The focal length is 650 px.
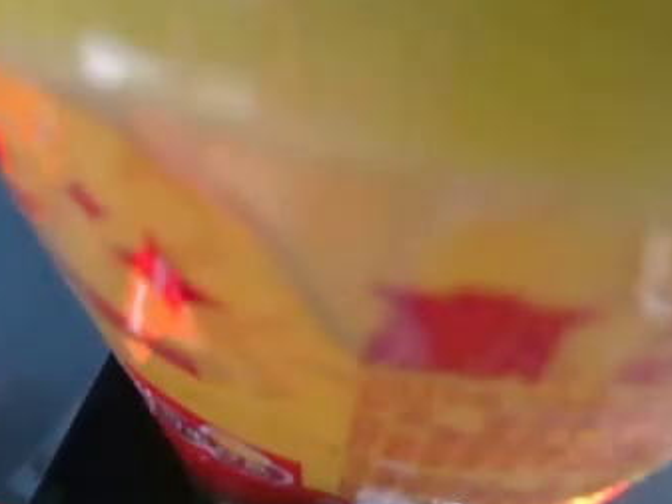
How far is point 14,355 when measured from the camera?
30.6 cm

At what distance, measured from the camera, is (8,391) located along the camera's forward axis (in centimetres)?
29.7

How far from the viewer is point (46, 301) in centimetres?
32.2

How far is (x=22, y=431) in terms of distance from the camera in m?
0.288
